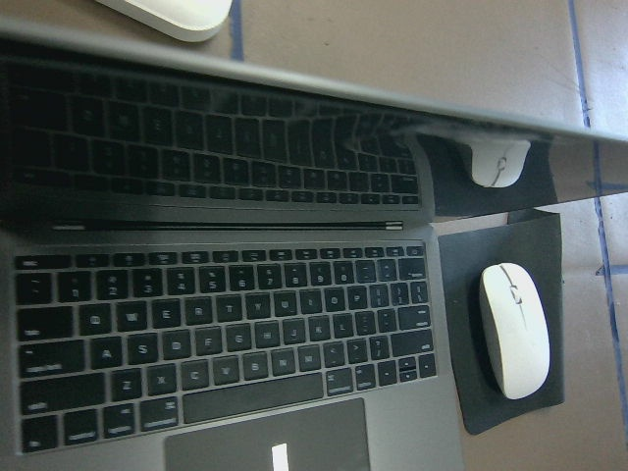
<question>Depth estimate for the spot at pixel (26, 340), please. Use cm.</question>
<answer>approximately 23.9 cm</answer>
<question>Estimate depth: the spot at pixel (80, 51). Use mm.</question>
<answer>approximately 77 mm</answer>
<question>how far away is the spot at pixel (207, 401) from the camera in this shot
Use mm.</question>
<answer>approximately 276 mm</answer>
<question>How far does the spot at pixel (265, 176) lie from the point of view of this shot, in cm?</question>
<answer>approximately 19.5 cm</answer>
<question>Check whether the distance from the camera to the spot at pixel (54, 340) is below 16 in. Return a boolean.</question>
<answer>true</answer>
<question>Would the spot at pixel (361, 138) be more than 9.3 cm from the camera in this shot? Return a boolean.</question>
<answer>true</answer>
